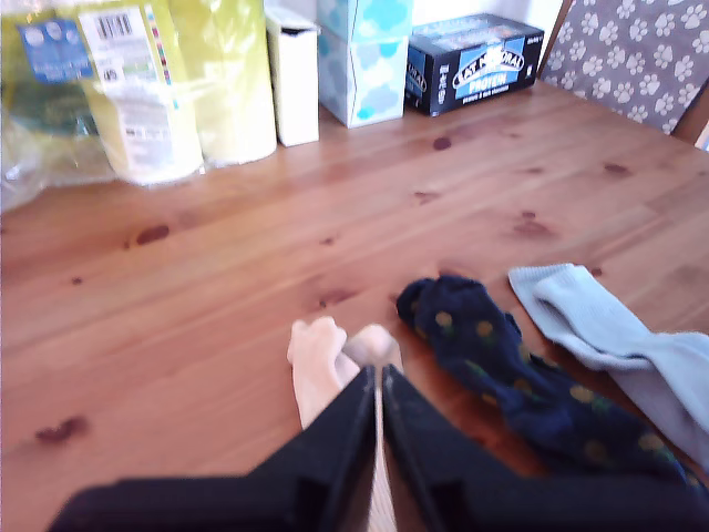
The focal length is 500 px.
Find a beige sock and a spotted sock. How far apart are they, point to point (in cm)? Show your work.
Beige sock: at (322, 355), depth ≈ 36.6 cm
Spotted sock: at (499, 367), depth ≈ 37.3 cm
Offset in the image plane ≈ 13.1 cm
Depth offset = 37.3 - 36.6 = 0.7 cm
Straight-line distance = sqrt(offset in the image plane^2 + depth offset^2) = sqrt(13.1^2 + 0.7^2) = 13.1 cm
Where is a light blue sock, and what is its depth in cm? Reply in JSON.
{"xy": [609, 334], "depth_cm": 43.0}
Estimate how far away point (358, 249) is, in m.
0.533
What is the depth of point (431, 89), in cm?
75.1
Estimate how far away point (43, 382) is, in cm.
40.1
